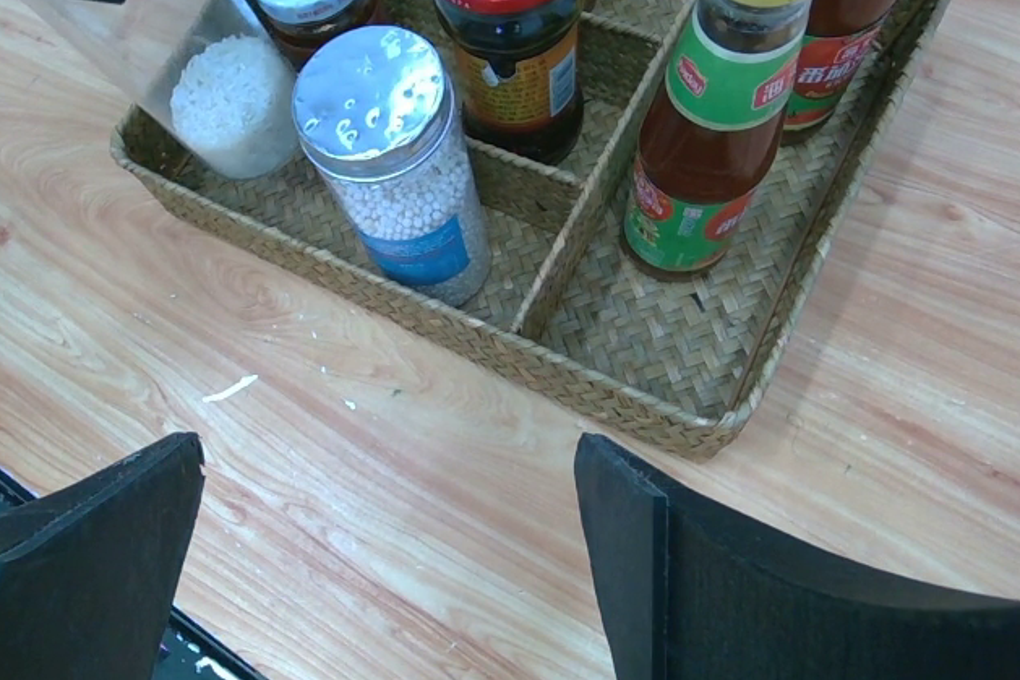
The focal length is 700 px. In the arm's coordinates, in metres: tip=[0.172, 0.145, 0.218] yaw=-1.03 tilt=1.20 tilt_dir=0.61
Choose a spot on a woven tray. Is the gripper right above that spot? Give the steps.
Woven tray: at (651, 352)
Spot straight below the gripper: (482, 533)
Error right in the image ≈ 0.088 m
Error up in the image ≈ 0.087 m
Image right, in the arm's axes = (cos(yaw), sin(yaw)) = (cos(-1.03), sin(-1.03)) = (0.515, -0.857)
Image up, in the arm's axes = (-sin(yaw), cos(yaw)) = (0.857, 0.515)
Move = error right * image right + error up * image up = 0.088 * (0.515, -0.857) + 0.087 * (0.857, 0.515) = (0.120, -0.031) m
Target = tip + move = (0.172, 0.145) + (0.120, -0.031) = (0.292, 0.114) m
Distance to move = sqrt(0.120^2 + (-0.031)^2) = 0.124 m
Lined up (within 0.02 m)? 0.124 >= 0.02, so no
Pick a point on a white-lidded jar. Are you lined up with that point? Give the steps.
White-lidded jar: at (375, 103)
Spot straight below the gripper: (482, 533)
Error right in the image ≈ -0.018 m
Error up in the image ≈ 0.133 m
Image right, in the arm's axes = (cos(yaw), sin(yaw)) = (cos(-1.03), sin(-1.03)) = (0.515, -0.857)
Image up, in the arm's axes = (-sin(yaw), cos(yaw)) = (0.857, 0.515)
Move = error right * image right + error up * image up = -0.018 * (0.515, -0.857) + 0.133 * (0.857, 0.515) = (0.105, 0.084) m
Target = tip + move = (0.172, 0.145) + (0.105, 0.084) = (0.277, 0.229) m
Distance to move = sqrt(0.105^2 + 0.084^2) = 0.134 m
Lined up (within 0.02 m)? 0.134 >= 0.02, so no
